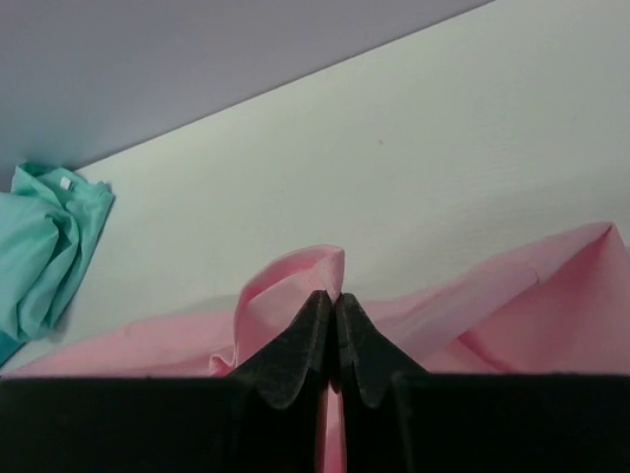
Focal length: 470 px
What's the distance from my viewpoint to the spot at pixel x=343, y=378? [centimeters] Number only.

7.7

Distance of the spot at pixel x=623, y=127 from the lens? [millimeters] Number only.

246

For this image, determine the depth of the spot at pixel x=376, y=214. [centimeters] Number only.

33.0

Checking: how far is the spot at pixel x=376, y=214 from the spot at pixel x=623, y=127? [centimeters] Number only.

15.7

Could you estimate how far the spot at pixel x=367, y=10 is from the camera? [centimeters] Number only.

34.7

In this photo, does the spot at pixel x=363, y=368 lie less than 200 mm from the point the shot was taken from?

yes

